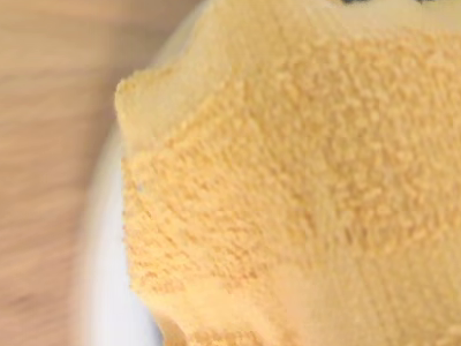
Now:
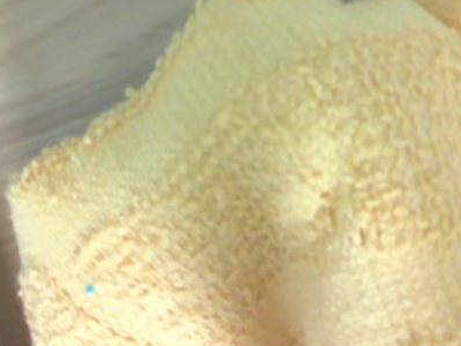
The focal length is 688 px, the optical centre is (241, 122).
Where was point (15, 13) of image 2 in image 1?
out of view
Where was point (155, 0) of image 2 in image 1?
out of view
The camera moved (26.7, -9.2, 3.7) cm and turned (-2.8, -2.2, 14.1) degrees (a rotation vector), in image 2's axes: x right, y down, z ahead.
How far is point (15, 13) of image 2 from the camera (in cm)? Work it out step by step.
In image 1: out of view, so can't triangulate
Depth ≈ 16.9 cm
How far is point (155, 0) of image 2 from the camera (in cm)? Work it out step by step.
In image 1: out of view, so can't triangulate
Depth ≈ 16.6 cm
